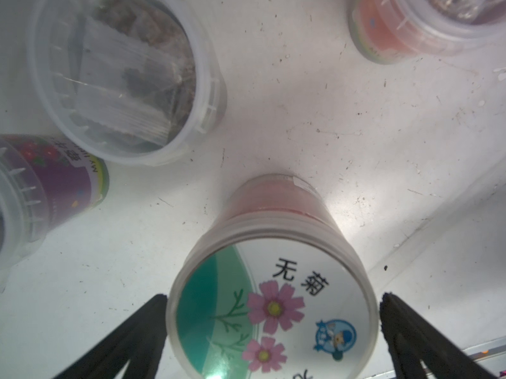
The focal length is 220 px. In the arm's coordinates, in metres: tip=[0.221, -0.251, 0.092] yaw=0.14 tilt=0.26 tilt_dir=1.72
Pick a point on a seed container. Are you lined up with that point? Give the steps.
Seed container: at (274, 294)
Going straight down, the gripper lands at: (278, 306)
Error right in the picture ≈ -0.001 m
Error up in the picture ≈ 0.015 m
Picture right, in the arm's axes = (cos(yaw), sin(yaw)) = (cos(0.14), sin(0.14)) = (0.990, 0.140)
Picture up, in the arm's axes = (-sin(yaw), cos(yaw)) = (-0.140, 0.990)
Move = error right · picture right + error up · picture up = -0.001 · (0.990, 0.140) + 0.015 · (-0.140, 0.990) = (-0.003, 0.015) m
Goal = tip + move = (0.221, -0.251) + (-0.003, 0.015) = (0.218, -0.236) m
Length of the move = √((-0.003)² + 0.015²) = 0.015 m
Lined up (within 0.02 m)? 0.015 < 0.02, so yes
